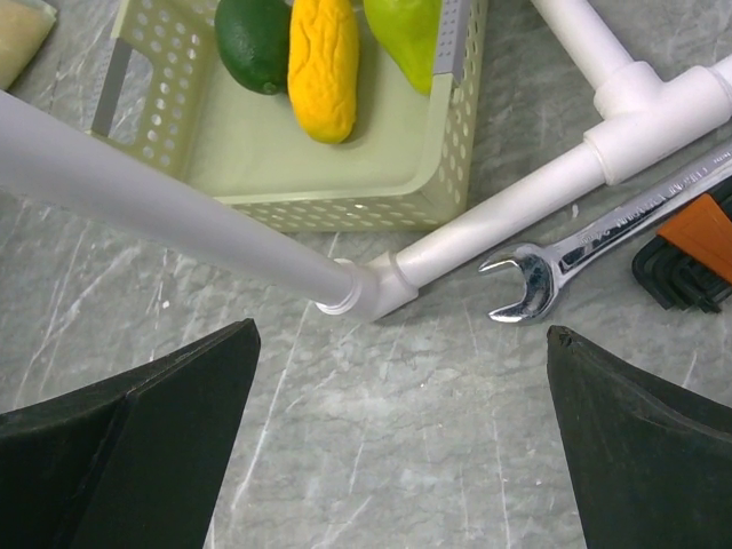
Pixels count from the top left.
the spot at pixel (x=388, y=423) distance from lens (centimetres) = 30.5
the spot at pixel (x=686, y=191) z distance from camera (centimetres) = 24.5
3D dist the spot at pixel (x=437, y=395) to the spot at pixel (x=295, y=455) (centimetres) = 10.7
